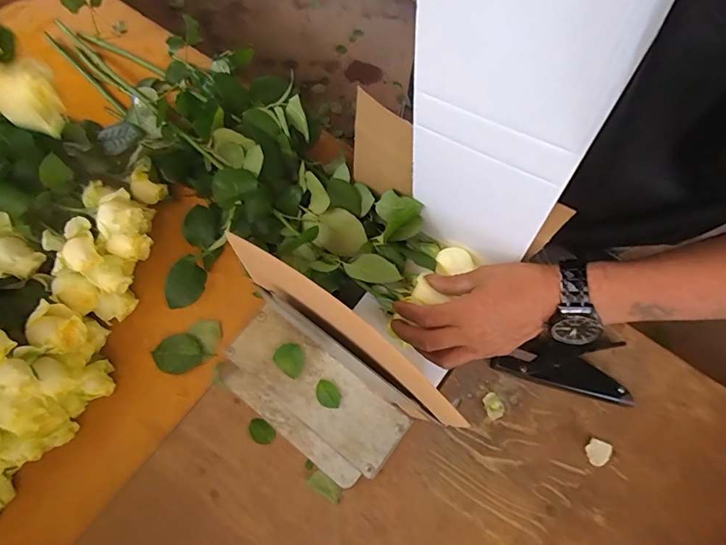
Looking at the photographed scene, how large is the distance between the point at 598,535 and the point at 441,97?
48.5 cm

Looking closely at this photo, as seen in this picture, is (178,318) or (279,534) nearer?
(279,534)

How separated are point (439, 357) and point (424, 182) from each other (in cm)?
16.7

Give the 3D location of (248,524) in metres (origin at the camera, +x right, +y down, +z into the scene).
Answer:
(-0.128, 0.280, 0.451)

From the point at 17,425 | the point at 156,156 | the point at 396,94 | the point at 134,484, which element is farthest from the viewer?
the point at 396,94

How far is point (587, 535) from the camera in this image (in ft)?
1.573

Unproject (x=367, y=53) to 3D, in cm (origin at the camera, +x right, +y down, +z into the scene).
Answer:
(1.1, -81.0, 155.1)

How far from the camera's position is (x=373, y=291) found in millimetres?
472

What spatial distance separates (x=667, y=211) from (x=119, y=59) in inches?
29.28

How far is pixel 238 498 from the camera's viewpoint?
18.04 inches

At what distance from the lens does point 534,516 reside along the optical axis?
482 mm

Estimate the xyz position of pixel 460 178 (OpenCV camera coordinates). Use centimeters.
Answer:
(8.1, -8.0, 36.7)

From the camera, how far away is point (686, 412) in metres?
0.526

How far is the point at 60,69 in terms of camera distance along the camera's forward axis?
61.4 centimetres

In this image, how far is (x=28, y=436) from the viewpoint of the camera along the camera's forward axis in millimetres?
368

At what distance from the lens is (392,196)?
1.488 ft

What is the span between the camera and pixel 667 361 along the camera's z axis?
1.766 feet

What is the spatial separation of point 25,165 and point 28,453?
1.031 feet

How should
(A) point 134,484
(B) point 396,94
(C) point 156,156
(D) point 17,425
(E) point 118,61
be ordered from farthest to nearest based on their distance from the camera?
(B) point 396,94 > (E) point 118,61 > (C) point 156,156 > (A) point 134,484 > (D) point 17,425

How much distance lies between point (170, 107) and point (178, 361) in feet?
1.120

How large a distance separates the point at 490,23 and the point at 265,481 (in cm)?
47.8

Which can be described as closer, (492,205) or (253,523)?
(492,205)

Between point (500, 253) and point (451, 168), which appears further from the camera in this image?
point (500, 253)
